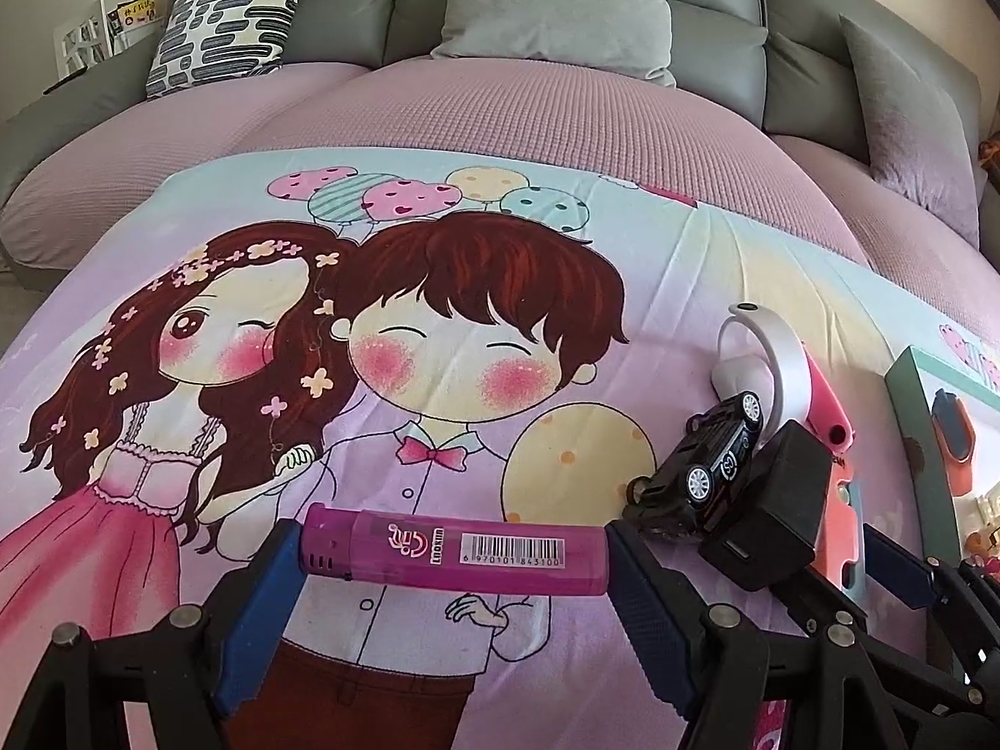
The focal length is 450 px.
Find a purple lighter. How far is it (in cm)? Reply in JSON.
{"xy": [455, 558], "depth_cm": 10.3}
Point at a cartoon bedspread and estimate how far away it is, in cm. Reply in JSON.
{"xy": [159, 489], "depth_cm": 15.3}
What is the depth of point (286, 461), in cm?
16.4
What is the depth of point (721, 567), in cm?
13.3
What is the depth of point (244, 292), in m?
0.209
